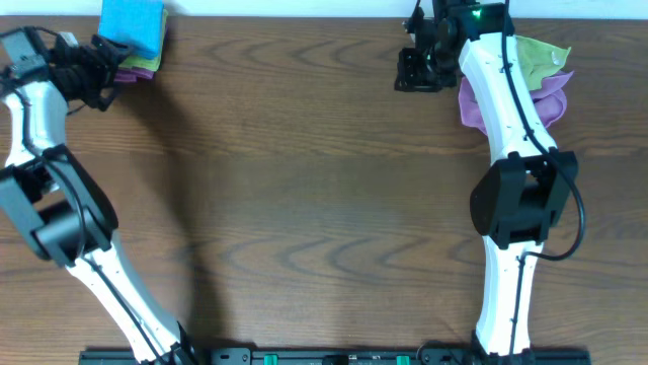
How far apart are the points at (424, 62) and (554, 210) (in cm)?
31.8
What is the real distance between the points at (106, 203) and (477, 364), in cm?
57.8
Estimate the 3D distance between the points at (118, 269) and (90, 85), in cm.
37.3
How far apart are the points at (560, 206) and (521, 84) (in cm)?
15.5
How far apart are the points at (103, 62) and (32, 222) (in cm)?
37.2
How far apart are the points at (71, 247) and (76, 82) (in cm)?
34.3
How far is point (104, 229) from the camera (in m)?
0.57
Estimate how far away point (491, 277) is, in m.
0.64
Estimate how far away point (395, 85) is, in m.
0.86
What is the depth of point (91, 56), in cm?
80.6
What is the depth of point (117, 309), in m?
0.62
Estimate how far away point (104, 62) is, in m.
0.81
